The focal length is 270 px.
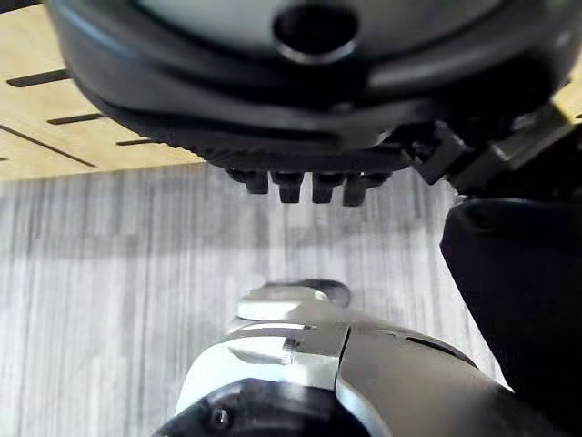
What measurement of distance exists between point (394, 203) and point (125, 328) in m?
0.720

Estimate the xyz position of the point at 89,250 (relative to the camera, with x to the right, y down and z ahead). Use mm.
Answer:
(-551, 47, 699)

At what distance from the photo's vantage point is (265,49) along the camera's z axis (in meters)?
0.043

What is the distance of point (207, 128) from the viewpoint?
2.20 inches

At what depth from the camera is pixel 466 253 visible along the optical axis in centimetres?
7.6

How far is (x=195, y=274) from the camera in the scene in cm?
65.8

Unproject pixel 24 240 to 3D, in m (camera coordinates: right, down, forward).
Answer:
(-0.761, 0.023, 0.728)

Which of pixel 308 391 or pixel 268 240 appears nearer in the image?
pixel 308 391

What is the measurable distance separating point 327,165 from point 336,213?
1.816ft

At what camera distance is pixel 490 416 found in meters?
0.075

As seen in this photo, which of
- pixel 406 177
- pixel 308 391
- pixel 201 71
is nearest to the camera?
pixel 201 71

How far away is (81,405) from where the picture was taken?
2.222ft

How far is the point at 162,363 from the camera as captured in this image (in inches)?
25.76

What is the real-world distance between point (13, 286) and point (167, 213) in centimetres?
49.7

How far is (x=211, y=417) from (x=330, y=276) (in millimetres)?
547

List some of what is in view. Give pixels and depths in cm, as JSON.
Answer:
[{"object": "grey floor", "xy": [109, 273], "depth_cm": 68.7}]

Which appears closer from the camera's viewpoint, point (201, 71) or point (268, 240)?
point (201, 71)

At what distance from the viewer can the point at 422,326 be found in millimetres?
599
